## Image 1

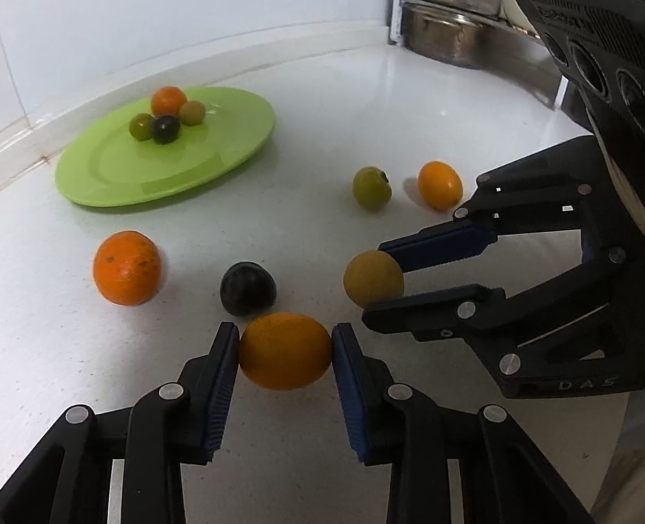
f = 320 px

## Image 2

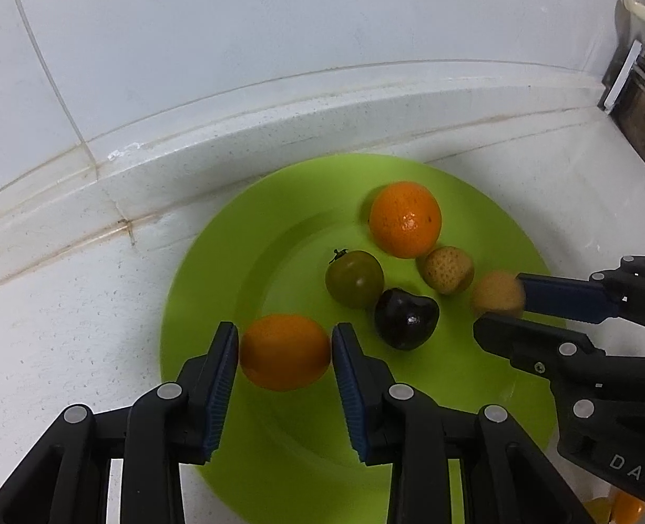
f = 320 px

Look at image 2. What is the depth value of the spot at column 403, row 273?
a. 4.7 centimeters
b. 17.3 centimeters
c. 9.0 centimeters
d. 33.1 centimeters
b
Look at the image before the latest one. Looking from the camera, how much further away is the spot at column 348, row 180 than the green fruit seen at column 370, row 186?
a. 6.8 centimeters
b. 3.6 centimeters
b
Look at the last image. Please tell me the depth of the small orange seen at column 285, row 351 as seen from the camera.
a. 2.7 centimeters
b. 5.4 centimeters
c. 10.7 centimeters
c
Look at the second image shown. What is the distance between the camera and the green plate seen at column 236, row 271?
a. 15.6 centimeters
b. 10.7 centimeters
a
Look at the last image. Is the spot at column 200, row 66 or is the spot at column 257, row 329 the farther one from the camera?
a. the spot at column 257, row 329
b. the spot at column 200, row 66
b
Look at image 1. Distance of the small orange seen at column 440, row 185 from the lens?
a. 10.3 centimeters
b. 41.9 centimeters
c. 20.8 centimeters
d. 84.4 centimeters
c
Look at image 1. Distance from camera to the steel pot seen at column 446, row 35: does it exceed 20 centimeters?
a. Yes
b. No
a
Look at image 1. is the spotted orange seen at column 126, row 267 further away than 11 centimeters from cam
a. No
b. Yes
b
